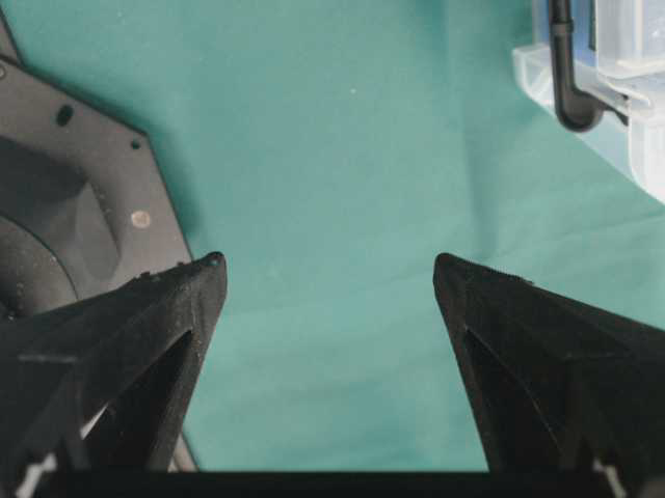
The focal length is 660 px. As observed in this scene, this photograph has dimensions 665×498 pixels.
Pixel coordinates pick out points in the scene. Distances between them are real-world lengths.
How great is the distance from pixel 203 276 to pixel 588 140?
0.231 meters

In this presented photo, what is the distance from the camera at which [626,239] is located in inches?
17.94

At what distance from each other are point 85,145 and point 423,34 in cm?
20.3

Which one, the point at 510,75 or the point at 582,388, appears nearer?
the point at 582,388

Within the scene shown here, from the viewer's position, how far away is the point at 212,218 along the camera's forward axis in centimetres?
42.1

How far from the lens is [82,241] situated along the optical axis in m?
0.399

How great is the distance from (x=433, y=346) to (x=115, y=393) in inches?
15.90

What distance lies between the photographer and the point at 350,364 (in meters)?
0.488

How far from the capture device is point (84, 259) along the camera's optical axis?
15.72 inches

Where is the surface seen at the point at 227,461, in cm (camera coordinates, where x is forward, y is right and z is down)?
(52.5, -7.5, 17.2)

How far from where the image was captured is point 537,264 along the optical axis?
1.506 ft

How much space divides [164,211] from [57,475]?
0.324 meters

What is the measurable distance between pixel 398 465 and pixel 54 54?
1.312 ft

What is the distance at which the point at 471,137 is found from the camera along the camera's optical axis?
1.344 feet

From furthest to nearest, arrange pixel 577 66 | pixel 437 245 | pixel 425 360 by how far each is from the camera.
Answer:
pixel 425 360
pixel 437 245
pixel 577 66

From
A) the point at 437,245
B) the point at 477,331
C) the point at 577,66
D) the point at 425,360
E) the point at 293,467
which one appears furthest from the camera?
the point at 293,467

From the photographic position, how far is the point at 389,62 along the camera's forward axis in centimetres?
38.3

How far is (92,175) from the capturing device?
1.263ft

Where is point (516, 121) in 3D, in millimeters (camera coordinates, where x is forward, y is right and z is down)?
(408, 121, -76)

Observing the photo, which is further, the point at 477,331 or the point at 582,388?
the point at 477,331

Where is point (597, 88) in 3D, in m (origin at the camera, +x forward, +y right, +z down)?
(0.281, 0.118, -0.067)

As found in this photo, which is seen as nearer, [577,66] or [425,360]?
[577,66]
